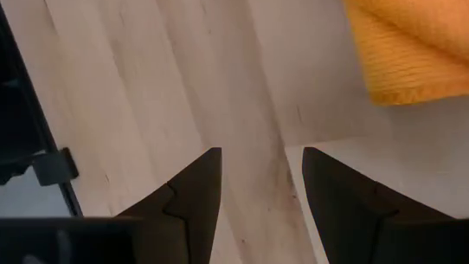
Input: How far left or right should I steer the arm to line up with the orange towel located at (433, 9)?
[A] right 0.050 m
[B] left 0.050 m
Output: [A] right 0.050 m
